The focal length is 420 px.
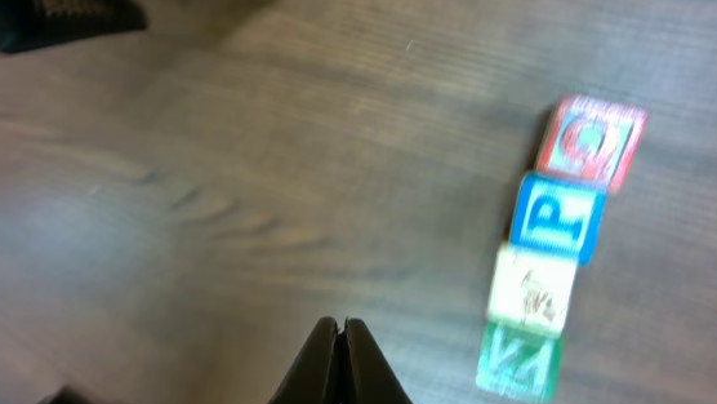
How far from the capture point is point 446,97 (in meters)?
0.204

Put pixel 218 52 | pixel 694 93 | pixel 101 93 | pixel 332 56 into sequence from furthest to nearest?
pixel 101 93, pixel 218 52, pixel 332 56, pixel 694 93

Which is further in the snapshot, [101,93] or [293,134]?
[101,93]

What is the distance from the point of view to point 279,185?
24.2cm

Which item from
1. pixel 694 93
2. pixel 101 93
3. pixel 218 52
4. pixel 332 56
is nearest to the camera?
pixel 694 93

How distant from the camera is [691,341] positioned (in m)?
0.182

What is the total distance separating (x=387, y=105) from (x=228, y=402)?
216 mm

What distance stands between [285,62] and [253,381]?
0.645ft

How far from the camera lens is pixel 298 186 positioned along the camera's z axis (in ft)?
0.781

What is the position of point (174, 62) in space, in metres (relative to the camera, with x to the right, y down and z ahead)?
(-0.118, -0.089, 0.259)

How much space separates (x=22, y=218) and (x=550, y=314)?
39.1 centimetres

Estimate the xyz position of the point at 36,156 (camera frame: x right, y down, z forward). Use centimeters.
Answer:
(-25.7, -3.6, 31.8)

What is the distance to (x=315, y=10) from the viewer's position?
22.2cm

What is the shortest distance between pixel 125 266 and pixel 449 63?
258 millimetres

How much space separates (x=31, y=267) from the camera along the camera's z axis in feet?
1.099

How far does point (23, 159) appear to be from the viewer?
324 millimetres

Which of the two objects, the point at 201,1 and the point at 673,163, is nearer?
the point at 673,163

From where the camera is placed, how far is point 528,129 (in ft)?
0.634

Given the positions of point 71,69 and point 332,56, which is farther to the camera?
point 71,69

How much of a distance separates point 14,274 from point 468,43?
40.1 centimetres

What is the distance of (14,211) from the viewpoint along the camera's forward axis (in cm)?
33.6

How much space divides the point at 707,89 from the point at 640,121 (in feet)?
0.141

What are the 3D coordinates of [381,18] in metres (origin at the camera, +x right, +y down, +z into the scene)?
(0.011, -0.093, 0.210)
